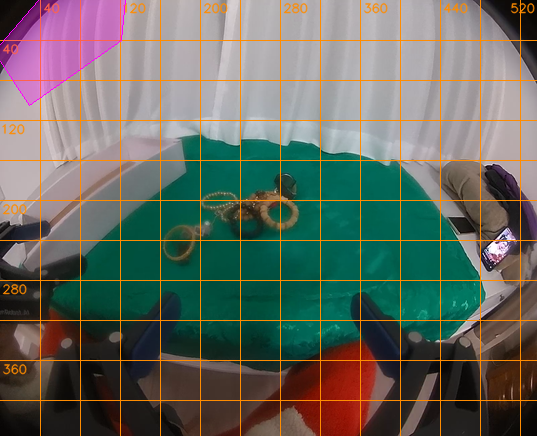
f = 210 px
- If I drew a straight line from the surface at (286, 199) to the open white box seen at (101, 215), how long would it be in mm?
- About 406 millimetres.
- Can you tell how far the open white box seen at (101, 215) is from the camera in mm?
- Its depth is about 332 millimetres.
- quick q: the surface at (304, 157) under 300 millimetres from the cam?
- no
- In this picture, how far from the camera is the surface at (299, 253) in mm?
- It's 351 millimetres away.
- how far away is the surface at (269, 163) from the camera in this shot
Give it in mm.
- It's about 588 millimetres away.
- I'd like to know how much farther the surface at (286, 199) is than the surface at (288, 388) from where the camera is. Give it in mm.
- The gap is 178 millimetres.
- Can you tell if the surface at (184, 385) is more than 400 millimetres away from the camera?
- yes
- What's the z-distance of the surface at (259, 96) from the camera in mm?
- About 612 millimetres.
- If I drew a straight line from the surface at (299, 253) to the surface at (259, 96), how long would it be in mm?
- Close to 581 millimetres.
